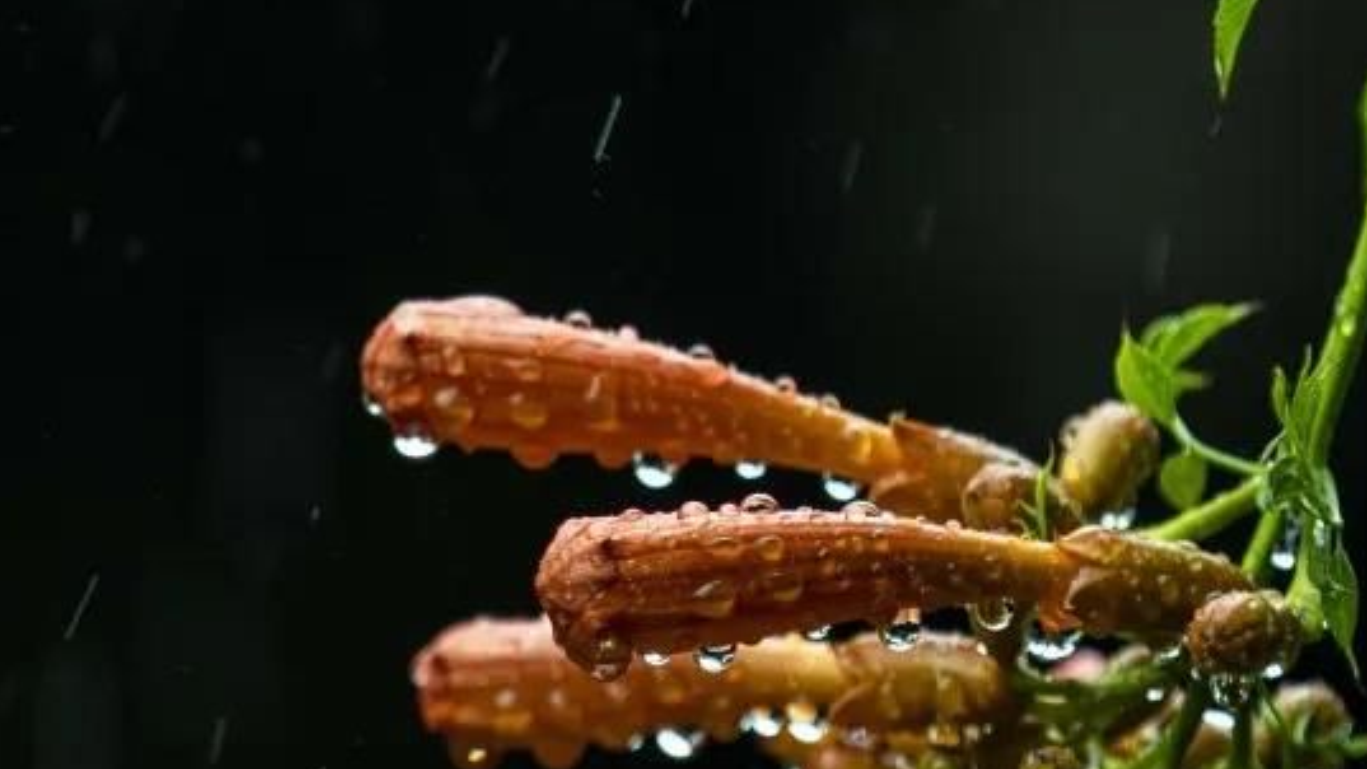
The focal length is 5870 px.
Operator: Depth of the flower cluster seen at (851, 658) from the viewer? A rough figure will do.
Robot: I'd say 529 millimetres.
Operator: Say how far the flower cluster seen at (851, 658) is from the red-orange flower tube seen at (637, 403). A rough figure will do.
Robot: About 33 millimetres apart.
Operator: What's the real length of the red-orange flower tube seen at (637, 403), longest dimension? A rough figure will do.
Robot: Best guess, 59 millimetres.
